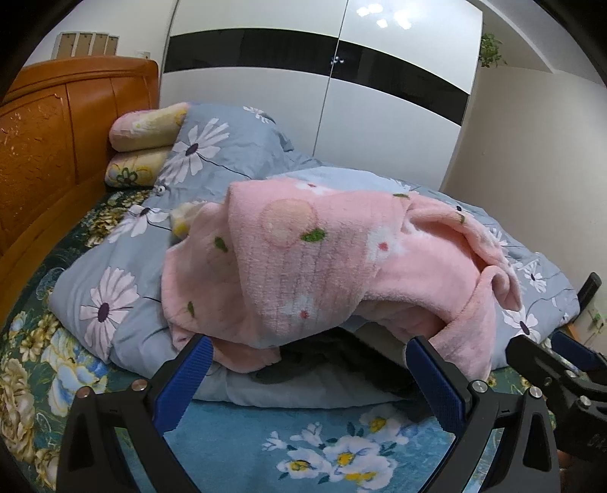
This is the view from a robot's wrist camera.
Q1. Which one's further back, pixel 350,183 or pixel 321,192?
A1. Pixel 350,183, I'd say.

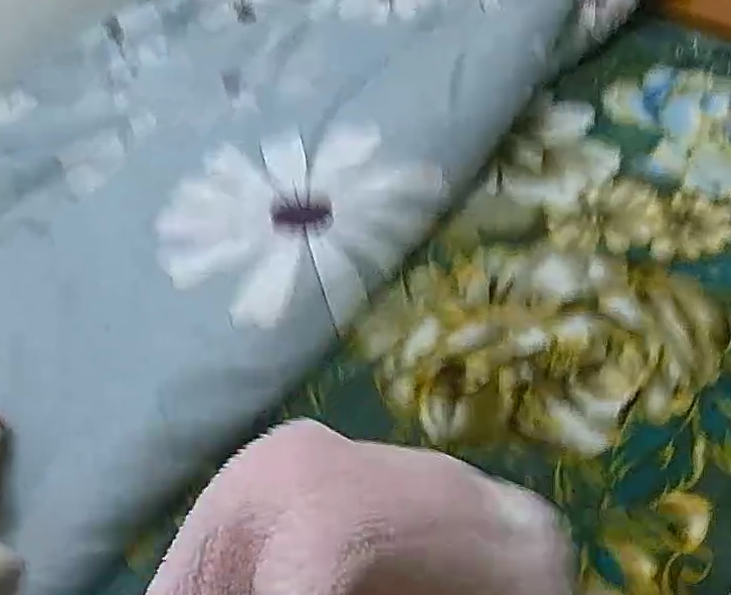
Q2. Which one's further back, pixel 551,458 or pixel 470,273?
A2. Pixel 470,273, I'd say.

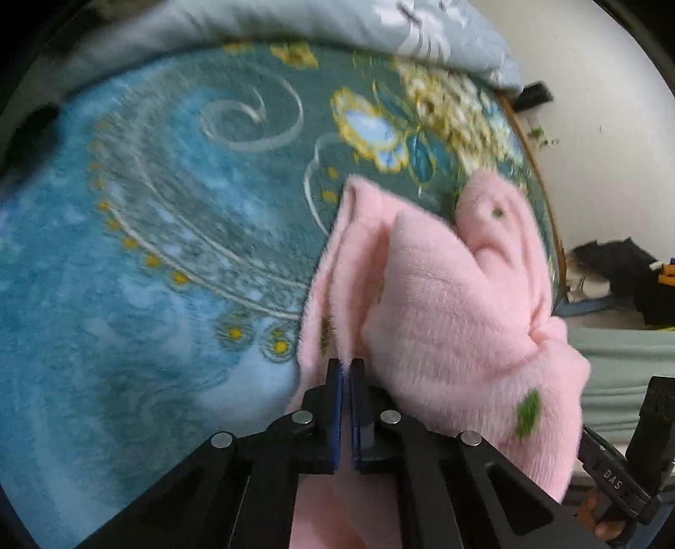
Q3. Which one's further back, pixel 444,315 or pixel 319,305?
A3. Pixel 319,305, I'd say.

